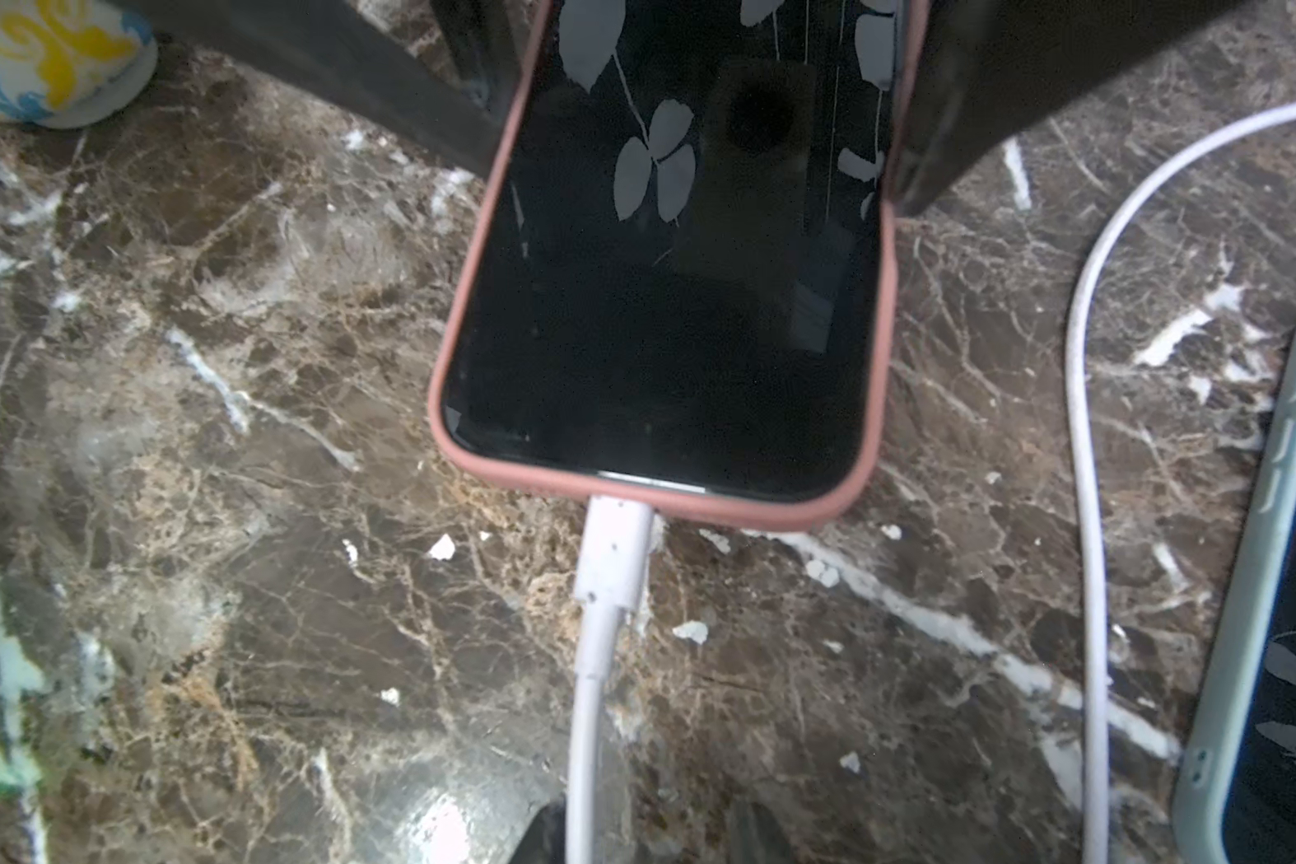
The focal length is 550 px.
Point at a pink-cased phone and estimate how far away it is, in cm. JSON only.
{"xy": [675, 282], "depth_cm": 9.1}
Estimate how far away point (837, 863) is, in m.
0.119
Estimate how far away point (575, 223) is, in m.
0.092
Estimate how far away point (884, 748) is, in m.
0.124
